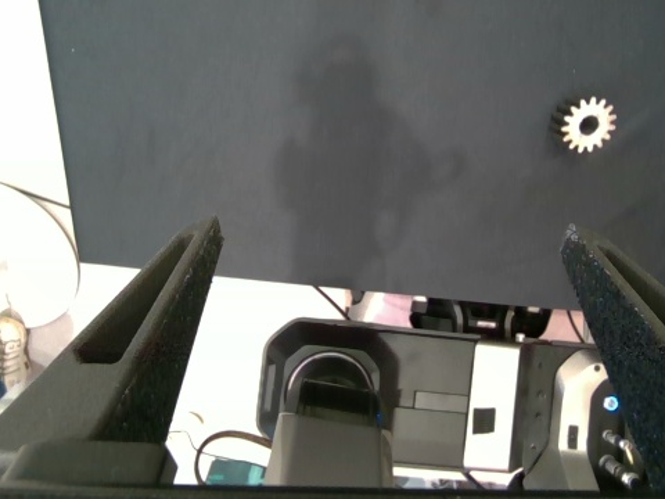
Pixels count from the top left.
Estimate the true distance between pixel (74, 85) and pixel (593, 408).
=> I'd say 61.8 centimeters.
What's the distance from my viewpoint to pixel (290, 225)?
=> I'd estimate 40.7 centimeters.
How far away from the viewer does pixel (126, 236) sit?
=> Approximately 41.7 centimeters.
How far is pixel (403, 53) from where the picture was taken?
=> Looks like 34.6 centimeters.
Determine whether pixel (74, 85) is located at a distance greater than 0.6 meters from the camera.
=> Nope
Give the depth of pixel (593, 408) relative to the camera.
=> It's about 50.7 centimeters away.
